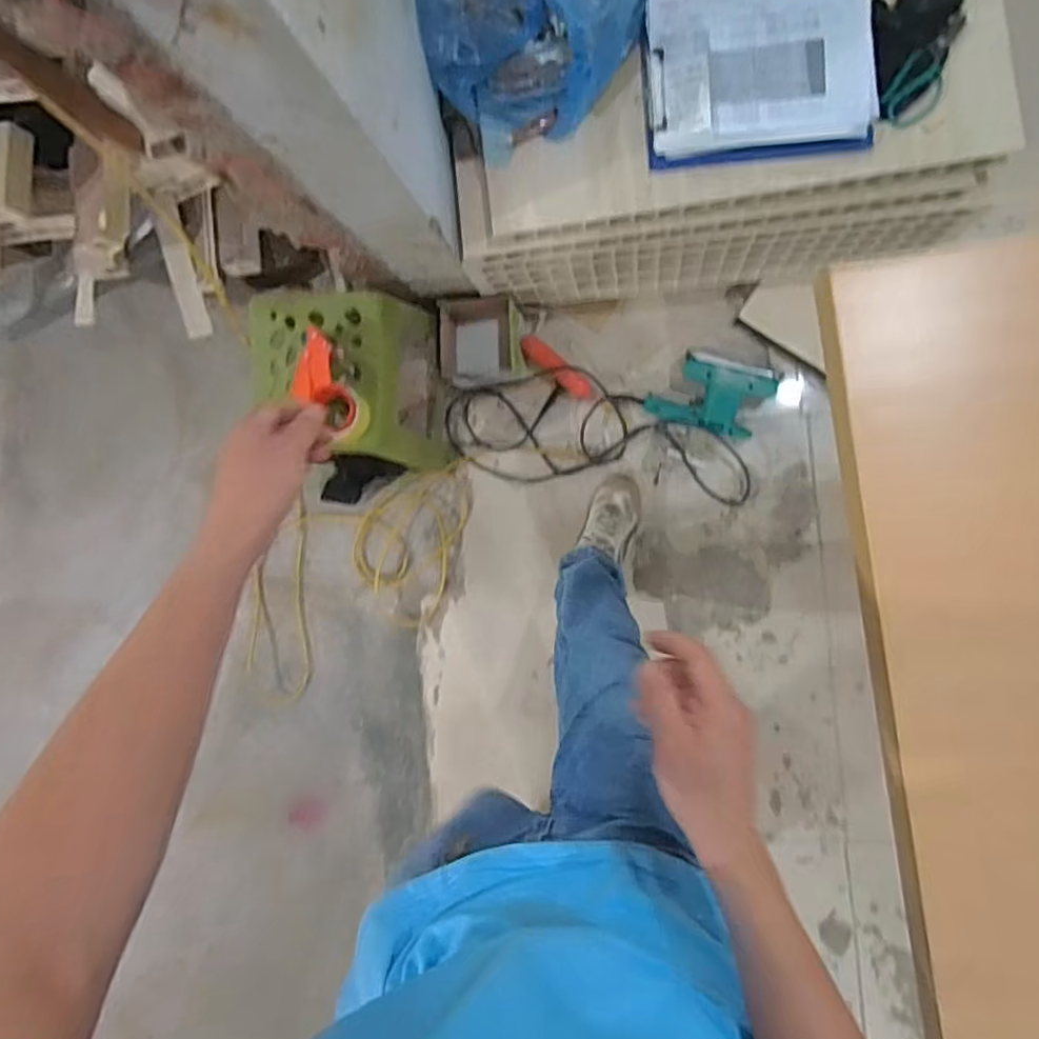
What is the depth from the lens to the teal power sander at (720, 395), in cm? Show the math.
Opposite edges: (642, 403), (781, 379)
Actual size parallel to the image plane ≈ 26.5 cm
Apparent size = √((781 - 642)² + (403 - 379)²) = 141 px
Focal length ≈ 670 px
Distance = focal length × actual size / apparent size = 670 × 26.5 / 141 = 125.9 cm
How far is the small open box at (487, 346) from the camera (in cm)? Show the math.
Opposite edges: (482, 296), (482, 385)
Actual size parallel to the image plane ≈ 17.2 cm
Apparent size = 385 - 296 = 89 px
Distance = focal length × actual size / apparent size = 670 × 17.2 / 89 = 129.5 cm
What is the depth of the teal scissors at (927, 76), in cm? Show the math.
Opposite edges: (961, 11), (890, 126)
Actual size parallel to the image plane ≈ 18.9 cm
Apparent size = √((961 - 890)² + (126 - 11)²) = 135 px
Distance = focal length × actual size / apparent size = 670 × 18.9 / 135 = 93.8 cm
